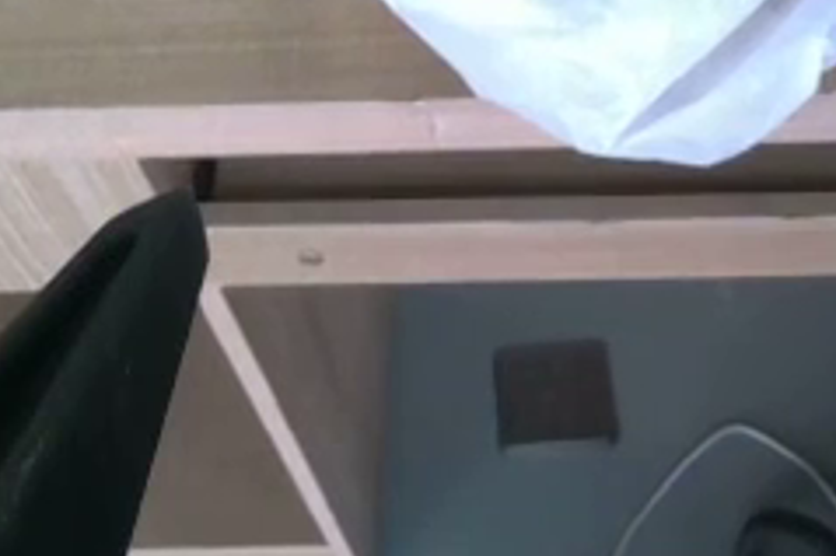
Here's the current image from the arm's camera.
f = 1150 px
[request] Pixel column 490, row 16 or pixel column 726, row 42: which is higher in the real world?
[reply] pixel column 490, row 16
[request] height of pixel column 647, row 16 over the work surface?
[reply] 5.6 cm
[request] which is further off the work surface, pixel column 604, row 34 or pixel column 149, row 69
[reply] pixel column 604, row 34
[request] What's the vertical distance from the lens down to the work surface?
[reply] 31.8 cm
